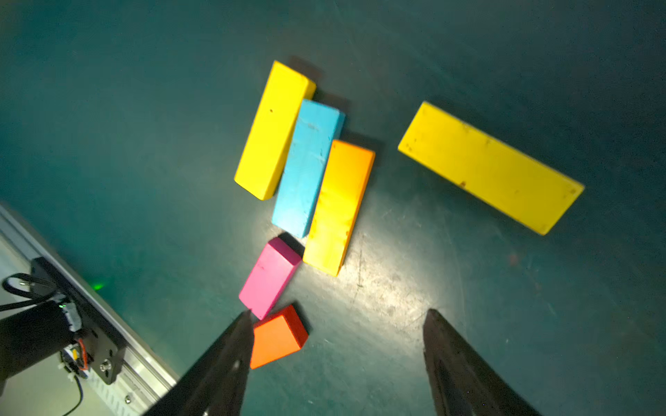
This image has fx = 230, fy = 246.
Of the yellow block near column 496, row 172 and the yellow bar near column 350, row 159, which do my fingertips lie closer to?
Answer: the yellow bar
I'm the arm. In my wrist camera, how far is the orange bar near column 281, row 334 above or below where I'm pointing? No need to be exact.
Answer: 88 mm down
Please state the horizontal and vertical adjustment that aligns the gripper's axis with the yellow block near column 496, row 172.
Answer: 90 mm right, 43 mm up
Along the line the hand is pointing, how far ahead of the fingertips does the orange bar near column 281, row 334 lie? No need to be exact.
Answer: ~62 mm
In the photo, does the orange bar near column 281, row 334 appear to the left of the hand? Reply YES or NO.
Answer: YES
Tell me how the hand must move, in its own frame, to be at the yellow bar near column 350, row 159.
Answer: 10 mm right, 42 mm up, 85 mm forward
